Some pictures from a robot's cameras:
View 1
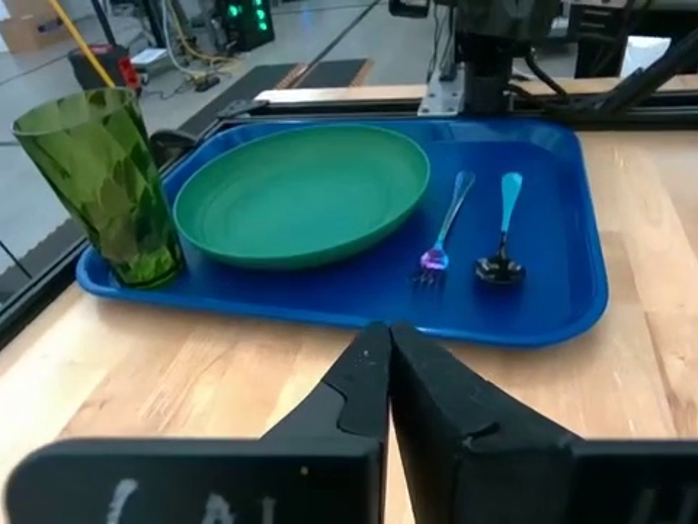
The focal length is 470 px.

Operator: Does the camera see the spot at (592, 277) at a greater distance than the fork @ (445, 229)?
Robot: no
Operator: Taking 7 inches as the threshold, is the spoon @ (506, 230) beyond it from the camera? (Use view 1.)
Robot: yes
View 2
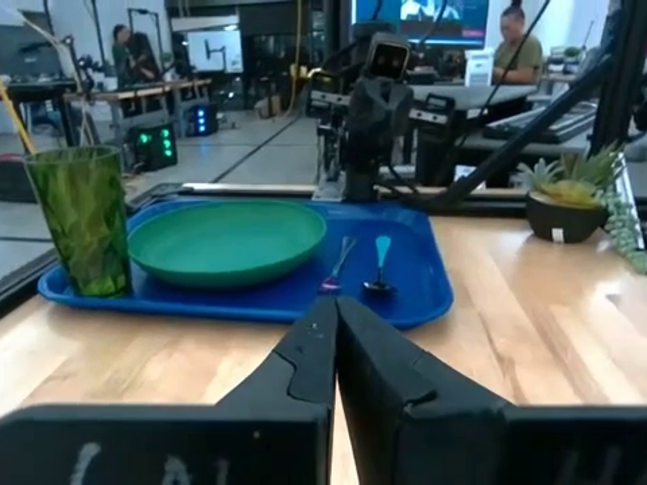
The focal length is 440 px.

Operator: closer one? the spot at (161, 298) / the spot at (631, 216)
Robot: the spot at (161, 298)
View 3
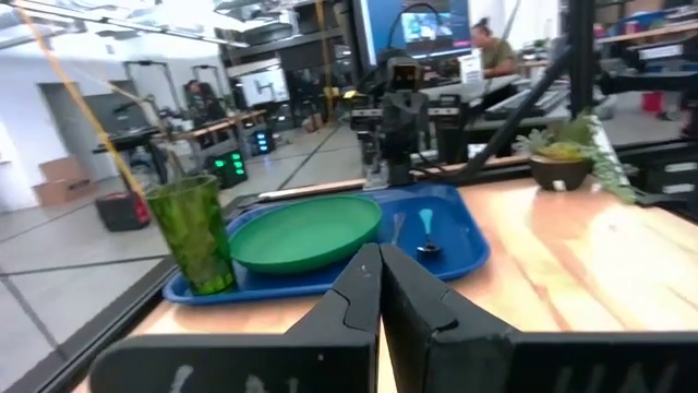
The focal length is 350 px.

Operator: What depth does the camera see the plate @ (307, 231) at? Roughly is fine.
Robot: 25 inches
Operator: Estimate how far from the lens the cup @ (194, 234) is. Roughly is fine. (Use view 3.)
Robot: 18 inches
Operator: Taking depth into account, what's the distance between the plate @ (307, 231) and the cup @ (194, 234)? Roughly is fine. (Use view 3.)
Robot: 9 inches
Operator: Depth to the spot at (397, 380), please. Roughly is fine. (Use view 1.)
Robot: 3 inches
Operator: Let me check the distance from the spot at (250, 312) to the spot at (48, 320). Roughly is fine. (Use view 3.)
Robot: 105 inches
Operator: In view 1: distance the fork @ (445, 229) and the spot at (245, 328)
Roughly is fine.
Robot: 8 inches
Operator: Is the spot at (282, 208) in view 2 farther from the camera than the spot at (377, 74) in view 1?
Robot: no
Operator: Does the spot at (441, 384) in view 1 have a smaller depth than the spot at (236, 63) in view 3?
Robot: yes
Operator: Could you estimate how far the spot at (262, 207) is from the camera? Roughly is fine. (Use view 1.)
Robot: 19 inches
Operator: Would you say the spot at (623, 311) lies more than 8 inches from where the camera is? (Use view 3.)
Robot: yes
